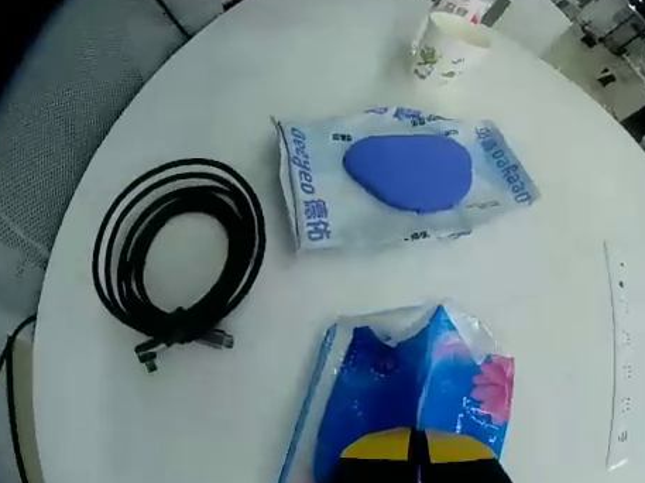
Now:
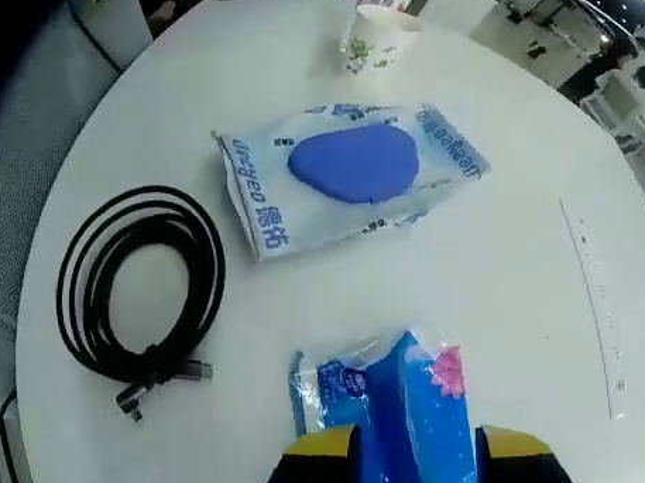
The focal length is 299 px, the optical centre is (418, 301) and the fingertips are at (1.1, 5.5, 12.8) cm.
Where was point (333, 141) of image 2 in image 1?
[391, 145]
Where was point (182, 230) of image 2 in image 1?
[227, 204]
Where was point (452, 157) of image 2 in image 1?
[506, 180]
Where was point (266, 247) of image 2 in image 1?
[307, 239]
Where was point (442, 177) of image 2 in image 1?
[492, 199]
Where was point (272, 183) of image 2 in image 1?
[324, 176]
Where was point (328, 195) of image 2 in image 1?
[377, 198]
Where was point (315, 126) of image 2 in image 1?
[375, 126]
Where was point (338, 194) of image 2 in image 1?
[387, 198]
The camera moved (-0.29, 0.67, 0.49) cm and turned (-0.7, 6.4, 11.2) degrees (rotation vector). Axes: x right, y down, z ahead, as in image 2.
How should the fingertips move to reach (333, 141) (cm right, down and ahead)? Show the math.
Same point in image 1: (391, 145)
Lens distortion: too large to triangulate
Estimated depth ≈ 19.7 cm
Right of the camera ≈ -6.4 cm
Down from the camera ≈ -12.1 cm
Offset = (right, down, depth) - fingertips = (-6.4, -12.1, 19.7) - (1.1, 5.5, 12.8) = (-7.5, -17.6, 6.9) cm
Would closing now pinch that exact spot? no
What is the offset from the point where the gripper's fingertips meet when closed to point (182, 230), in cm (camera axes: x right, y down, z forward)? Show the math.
Same point in image 1: (227, 204)
Lens distortion: too large to triangulate
Estimated depth ≈ 13.5 cm
Right of the camera ≈ -14.3 cm
Down from the camera ≈ -4.2 cm
Offset = (right, down, depth) - fingertips = (-14.3, -4.2, 13.5) - (1.1, 5.5, 12.8) = (-15.4, -9.7, 0.7) cm
Would closing now pinch that exact spot? no
